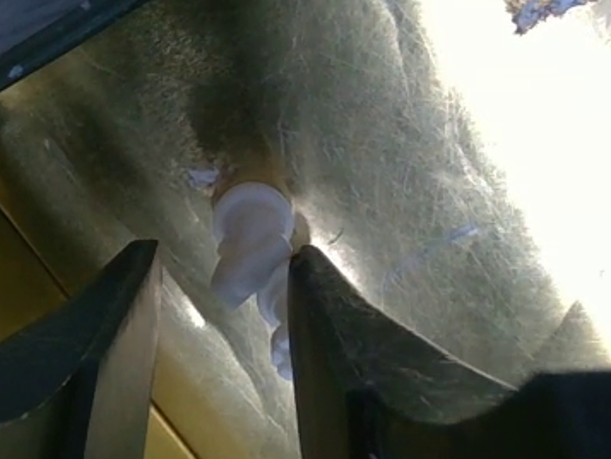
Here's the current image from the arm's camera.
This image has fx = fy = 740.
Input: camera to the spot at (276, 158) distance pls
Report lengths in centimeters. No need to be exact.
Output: Its depth is about 16 cm.
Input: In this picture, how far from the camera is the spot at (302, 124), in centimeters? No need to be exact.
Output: Roughly 16 cm from the viewpoint.
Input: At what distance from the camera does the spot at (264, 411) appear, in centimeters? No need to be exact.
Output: Somewhere near 19 cm.
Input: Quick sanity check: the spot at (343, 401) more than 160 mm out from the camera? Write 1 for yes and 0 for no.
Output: 0
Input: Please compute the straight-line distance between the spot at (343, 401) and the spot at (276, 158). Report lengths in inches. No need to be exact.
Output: About 4 in.
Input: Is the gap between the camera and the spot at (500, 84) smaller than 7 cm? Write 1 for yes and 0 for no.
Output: 0
